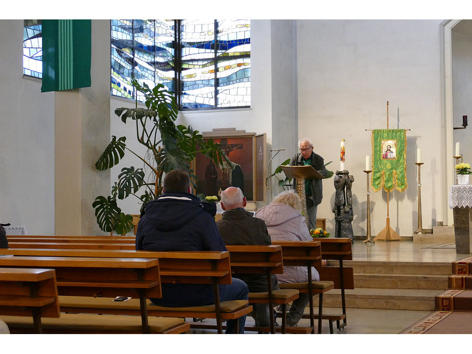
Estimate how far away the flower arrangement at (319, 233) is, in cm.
619.5
